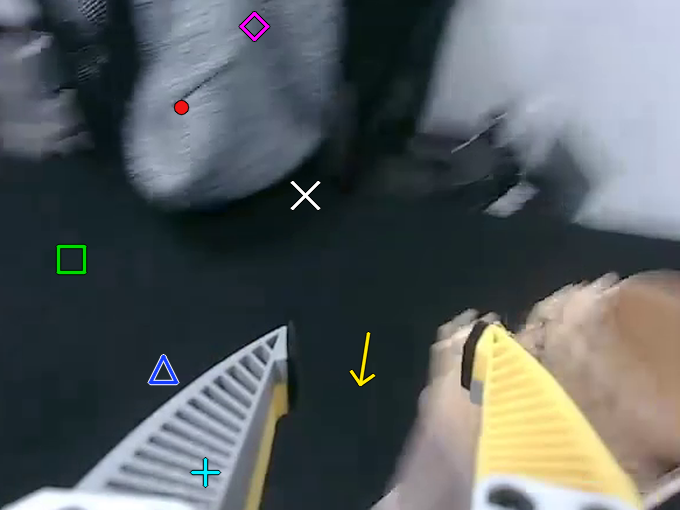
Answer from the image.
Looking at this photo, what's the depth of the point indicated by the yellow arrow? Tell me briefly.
It's about 39.2 centimeters away.
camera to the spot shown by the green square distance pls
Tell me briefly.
I'd say 44.1 centimeters.
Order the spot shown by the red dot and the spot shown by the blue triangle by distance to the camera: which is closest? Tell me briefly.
The spot shown by the blue triangle is nearer the lens.
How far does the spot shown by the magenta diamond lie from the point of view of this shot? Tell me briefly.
Around 43.1 centimeters.
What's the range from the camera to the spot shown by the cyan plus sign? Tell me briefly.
8.4 centimeters from the camera.
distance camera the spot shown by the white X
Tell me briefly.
It's roughly 53.8 centimeters from the lens.
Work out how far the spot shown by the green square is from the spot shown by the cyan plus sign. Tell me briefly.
The distance is about 41.2 centimeters.
